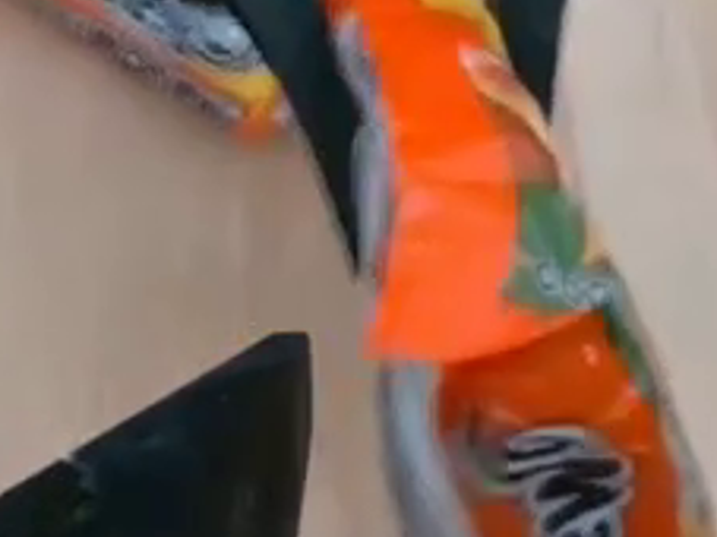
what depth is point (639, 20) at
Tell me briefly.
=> About 33cm.
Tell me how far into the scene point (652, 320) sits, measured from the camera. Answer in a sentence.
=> It's 29cm away.
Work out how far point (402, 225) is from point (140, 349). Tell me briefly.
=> 18cm
